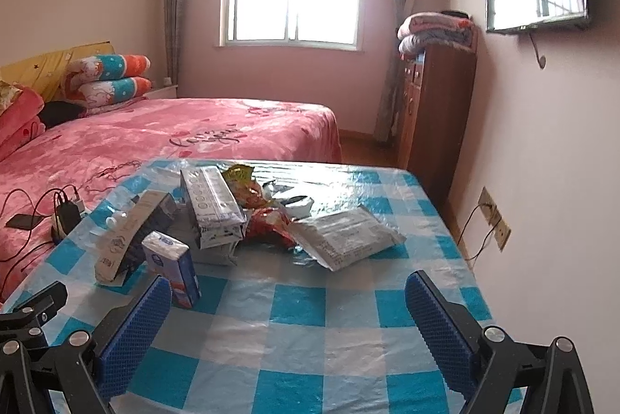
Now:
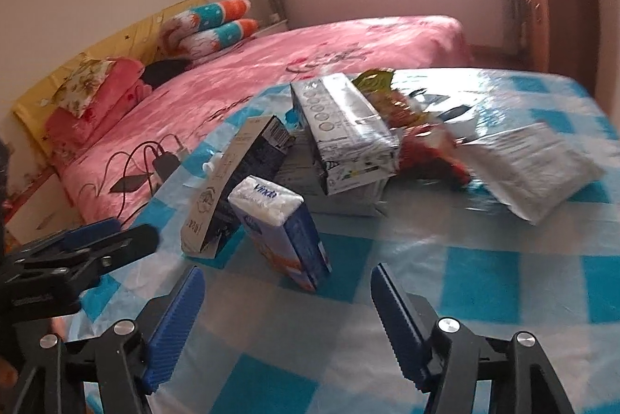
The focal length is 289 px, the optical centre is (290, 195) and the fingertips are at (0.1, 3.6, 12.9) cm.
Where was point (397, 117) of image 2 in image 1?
[251, 201]
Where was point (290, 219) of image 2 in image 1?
[181, 258]
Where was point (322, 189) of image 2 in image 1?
[196, 244]
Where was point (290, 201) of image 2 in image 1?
[181, 247]
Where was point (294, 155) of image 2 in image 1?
[178, 221]
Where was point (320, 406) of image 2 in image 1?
[201, 373]
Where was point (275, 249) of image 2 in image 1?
[169, 276]
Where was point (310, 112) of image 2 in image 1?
[193, 194]
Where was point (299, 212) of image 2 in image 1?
[186, 254]
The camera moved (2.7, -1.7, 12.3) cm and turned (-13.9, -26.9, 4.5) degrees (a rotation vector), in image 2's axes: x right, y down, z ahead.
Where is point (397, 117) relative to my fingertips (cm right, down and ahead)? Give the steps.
Match in image 1: (251, 201)
Lens distortion: small
Without the rotation = (251, 201) rotated by (13.9, 26.9, -4.5) degrees = (390, 125)
Disparity in y = 125 − 117 = 8 px, too small to triangulate
Estimated depth ≈ 27.0 cm
Right of the camera ≈ 10.8 cm
Down from the camera ≈ -7.9 cm
Offset = (right, down, depth) − fingertips = (10.8, -7.9, 27.0) − (0.1, 3.6, 12.9) = (10.7, -11.5, 14.1) cm
Is that point where the fingertips would close? no
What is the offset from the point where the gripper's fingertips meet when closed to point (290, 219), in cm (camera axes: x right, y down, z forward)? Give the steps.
Match in image 1: (181, 258)
Lens distortion: too large to triangulate
Estimated depth ≈ 15.0 cm
Right of the camera = (x − centre x) × depth / focal length = (290 − 290) × 15.0 / 289 = 0.0 cm
Down from the camera = (y − centre y) × depth / focal length = (219 − 195) × 15.0 / 289 = 1.2 cm
Offset = (right, down, depth) − fingertips = (0.0, 1.2, 15.0) − (0.1, 3.6, 12.9) = (-0.1, -2.4, 2.1) cm
Is that point where the fingertips would close? no
